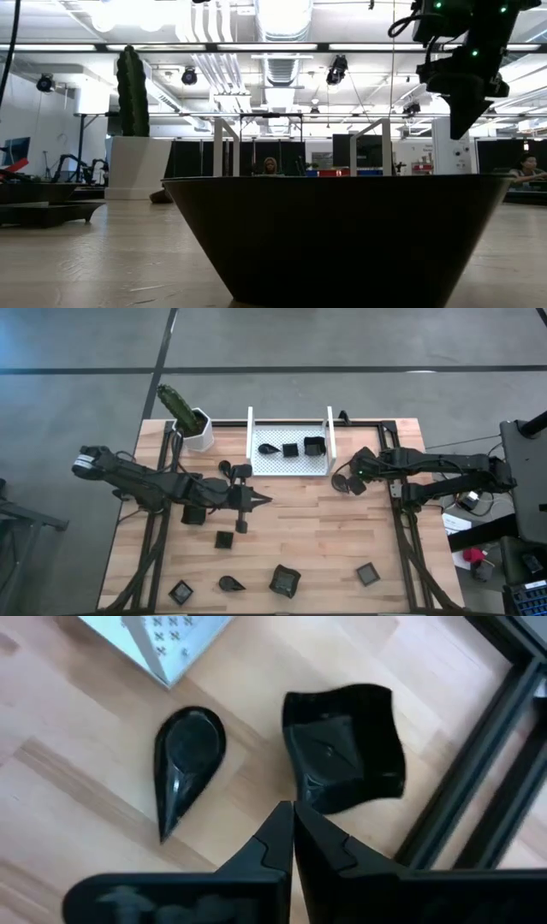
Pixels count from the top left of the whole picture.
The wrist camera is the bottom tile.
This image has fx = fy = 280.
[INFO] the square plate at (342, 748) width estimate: 8.3 cm
